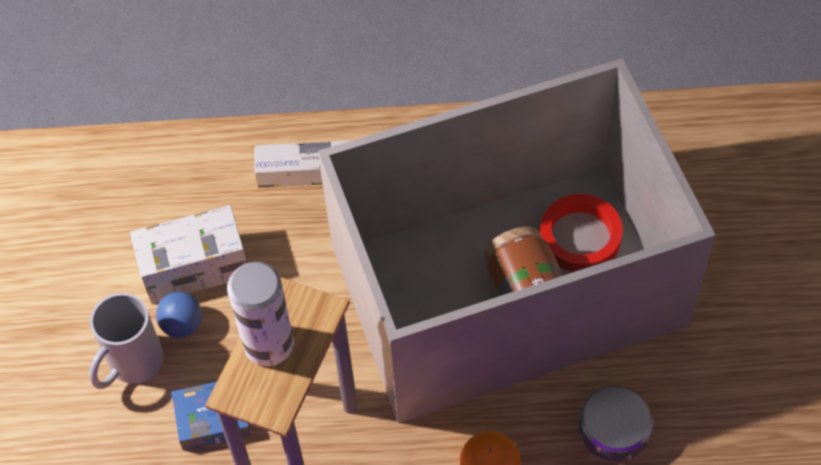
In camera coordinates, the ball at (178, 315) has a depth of 1.84 metres.
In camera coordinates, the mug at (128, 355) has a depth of 1.79 metres.
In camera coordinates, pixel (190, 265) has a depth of 1.86 metres.
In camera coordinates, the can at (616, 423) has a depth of 1.77 metres.
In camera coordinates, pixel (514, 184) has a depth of 1.95 metres.
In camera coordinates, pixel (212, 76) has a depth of 3.13 metres.
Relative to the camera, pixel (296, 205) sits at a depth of 1.98 metres.
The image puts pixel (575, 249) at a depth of 1.93 metres.
